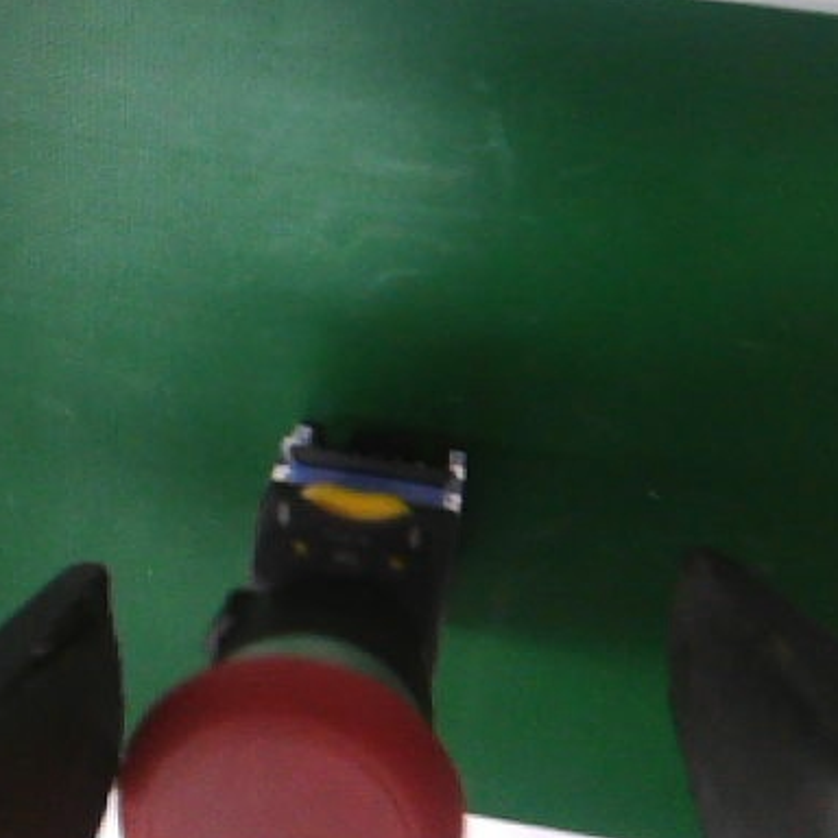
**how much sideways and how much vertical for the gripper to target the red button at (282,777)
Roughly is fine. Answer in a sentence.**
Along its own axes, the gripper should go toward the red button at (282,777) by 14 millimeters to the left and 8 millimeters down.

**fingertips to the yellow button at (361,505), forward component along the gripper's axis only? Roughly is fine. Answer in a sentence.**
Along the tool axis, the yellow button at (361,505) sits beyond the tool tip by 33 millimeters.

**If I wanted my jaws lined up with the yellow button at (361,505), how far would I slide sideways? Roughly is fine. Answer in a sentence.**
The lateral offset of the yellow button at (361,505) from the gripper fingertips is 7 millimeters to the left.

